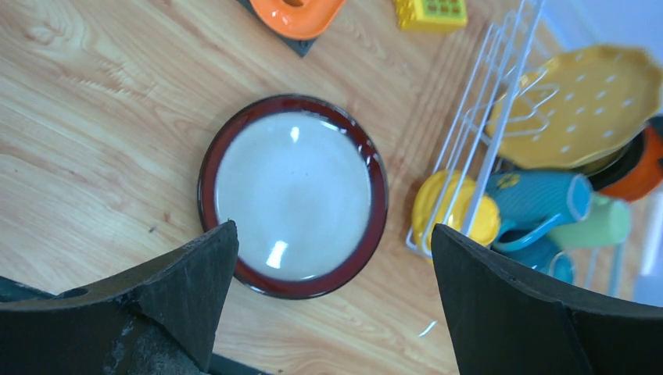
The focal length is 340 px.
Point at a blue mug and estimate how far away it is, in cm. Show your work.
Position in the image: (542, 198)
Edges: (536, 170), (544, 234)
Apparent size = √((544 - 536)² + (234 - 170)²) = 64 px
True size ≈ 7.9 cm
Distance = focal length × true size / apparent size = 340 × 7.9 / 64 = 42.0 cm
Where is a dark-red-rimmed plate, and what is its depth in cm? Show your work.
Position in the image: (293, 177)
Edges: (239, 112), (350, 279)
Apparent size = √((350 - 239)² + (279 - 112)²) = 201 px
True size ≈ 20.1 cm
Distance = focal length × true size / apparent size = 340 × 20.1 / 201 = 34.0 cm
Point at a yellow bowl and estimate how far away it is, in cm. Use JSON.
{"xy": [484, 230], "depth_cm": 38.6}
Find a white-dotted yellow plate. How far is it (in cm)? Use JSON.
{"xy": [593, 90], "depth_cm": 42.5}
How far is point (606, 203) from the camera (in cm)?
44.0
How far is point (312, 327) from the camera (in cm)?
35.6
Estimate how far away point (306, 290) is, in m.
0.335
